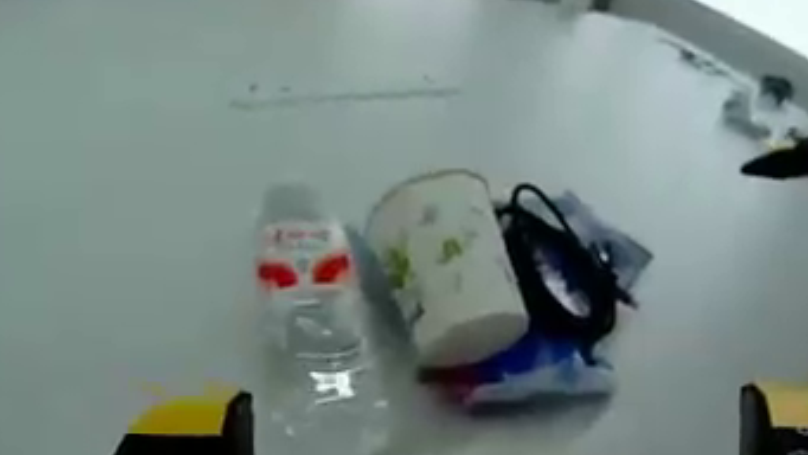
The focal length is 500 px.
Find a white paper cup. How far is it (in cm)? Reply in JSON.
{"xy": [434, 233], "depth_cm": 23.1}
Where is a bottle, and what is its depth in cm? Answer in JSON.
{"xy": [306, 340], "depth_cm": 19.4}
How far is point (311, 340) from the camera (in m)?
0.194
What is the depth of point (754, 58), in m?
2.152
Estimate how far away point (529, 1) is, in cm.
142.0
